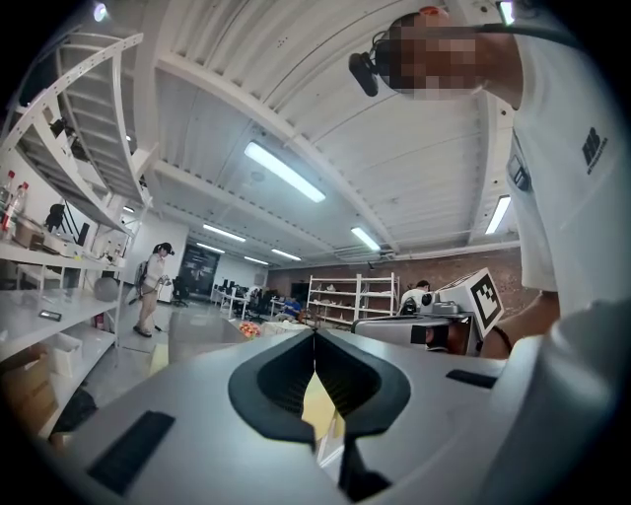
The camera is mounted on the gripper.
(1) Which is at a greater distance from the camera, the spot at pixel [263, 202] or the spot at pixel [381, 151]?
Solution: the spot at pixel [263, 202]
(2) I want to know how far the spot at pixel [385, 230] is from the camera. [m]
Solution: ~3.41 meters
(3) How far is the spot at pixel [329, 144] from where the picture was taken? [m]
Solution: ~1.66 meters
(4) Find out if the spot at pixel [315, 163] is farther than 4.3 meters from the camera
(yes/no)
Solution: no
